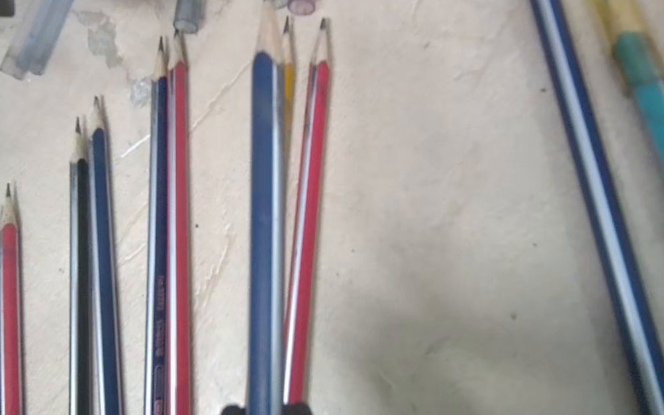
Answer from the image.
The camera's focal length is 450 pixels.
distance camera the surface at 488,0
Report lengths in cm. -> Approximately 15 cm
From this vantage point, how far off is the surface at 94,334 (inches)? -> Approximately 6 in
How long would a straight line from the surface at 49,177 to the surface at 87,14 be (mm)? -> Approximately 73 mm
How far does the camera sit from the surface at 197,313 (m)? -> Approximately 0.15 m
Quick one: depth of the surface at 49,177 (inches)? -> Approximately 7 in
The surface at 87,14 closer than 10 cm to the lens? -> No
